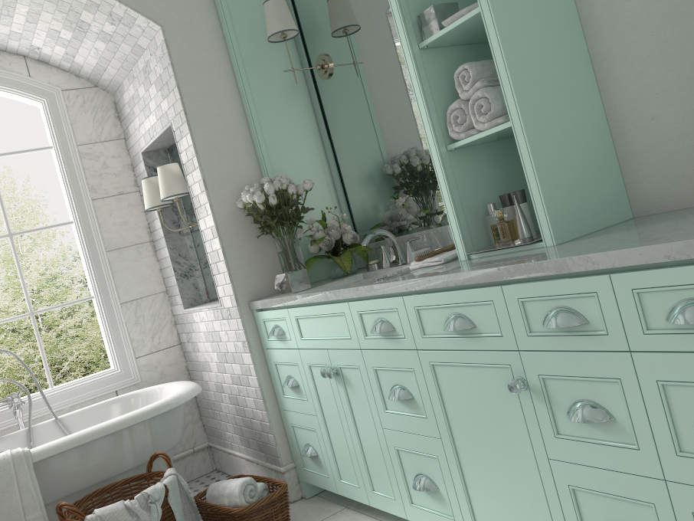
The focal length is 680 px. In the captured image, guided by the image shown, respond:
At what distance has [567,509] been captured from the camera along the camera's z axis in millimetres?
2128

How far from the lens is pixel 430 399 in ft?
8.52

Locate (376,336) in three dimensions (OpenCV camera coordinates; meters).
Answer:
(0.12, 0.31, 2.80)

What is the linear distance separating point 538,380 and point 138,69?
10.6 ft

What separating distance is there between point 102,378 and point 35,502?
136 centimetres

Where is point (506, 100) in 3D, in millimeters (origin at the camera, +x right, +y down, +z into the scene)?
(543, -543, 2282)

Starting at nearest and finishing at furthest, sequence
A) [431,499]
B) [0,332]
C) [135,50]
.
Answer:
[431,499] < [135,50] < [0,332]

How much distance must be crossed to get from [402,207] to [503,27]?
1.48 m

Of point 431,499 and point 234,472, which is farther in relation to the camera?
point 234,472

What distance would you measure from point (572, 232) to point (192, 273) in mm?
2952

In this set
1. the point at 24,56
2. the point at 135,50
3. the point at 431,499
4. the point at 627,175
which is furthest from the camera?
the point at 24,56

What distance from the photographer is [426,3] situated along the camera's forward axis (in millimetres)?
2684

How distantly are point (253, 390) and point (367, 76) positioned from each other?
1.86m

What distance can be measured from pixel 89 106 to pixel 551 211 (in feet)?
11.7

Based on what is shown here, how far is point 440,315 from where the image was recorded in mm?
2422

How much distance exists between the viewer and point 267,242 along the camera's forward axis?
12.9 feet

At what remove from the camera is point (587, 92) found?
2.44m

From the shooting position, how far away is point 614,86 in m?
2.42

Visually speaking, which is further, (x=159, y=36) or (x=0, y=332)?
(x=0, y=332)

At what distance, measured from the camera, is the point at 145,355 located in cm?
469

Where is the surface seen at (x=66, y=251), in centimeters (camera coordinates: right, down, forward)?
(-382, -12, 930)

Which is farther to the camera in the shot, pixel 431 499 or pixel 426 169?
pixel 426 169

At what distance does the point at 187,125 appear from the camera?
3.75m
